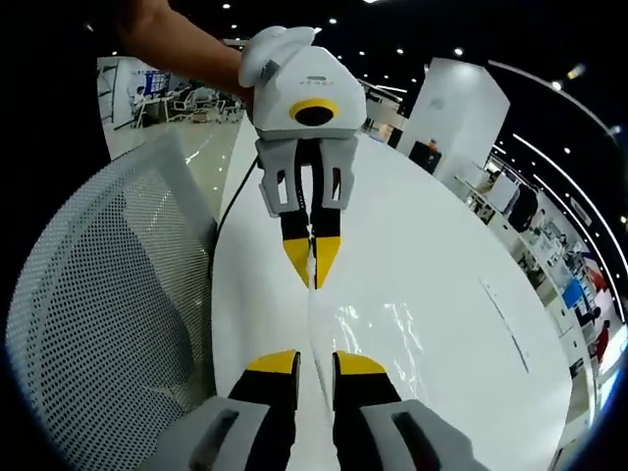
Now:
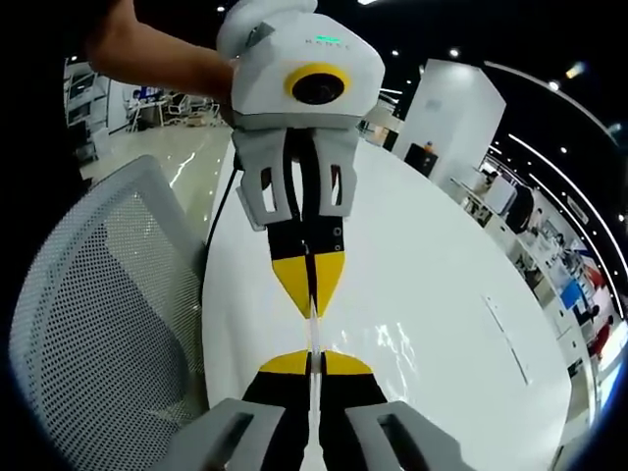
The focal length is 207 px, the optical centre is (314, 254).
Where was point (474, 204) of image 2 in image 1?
[478, 203]
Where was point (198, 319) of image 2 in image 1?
[207, 295]
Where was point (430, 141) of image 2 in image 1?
[434, 139]
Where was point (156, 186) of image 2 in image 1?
[175, 162]
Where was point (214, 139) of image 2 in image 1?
[219, 136]
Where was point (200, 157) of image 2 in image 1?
[205, 153]
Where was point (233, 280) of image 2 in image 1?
[244, 256]
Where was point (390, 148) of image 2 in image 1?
[394, 145]
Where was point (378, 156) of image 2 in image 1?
[382, 153]
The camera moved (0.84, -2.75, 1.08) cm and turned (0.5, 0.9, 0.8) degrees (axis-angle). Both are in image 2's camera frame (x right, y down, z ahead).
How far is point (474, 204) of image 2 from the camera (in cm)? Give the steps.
In image 1: (478, 203)
Lens distortion: too large to triangulate
Depth ~ 214.8 cm
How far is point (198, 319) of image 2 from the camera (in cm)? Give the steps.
In image 1: (207, 295)
Lens distortion: too large to triangulate
Depth ~ 22.7 cm
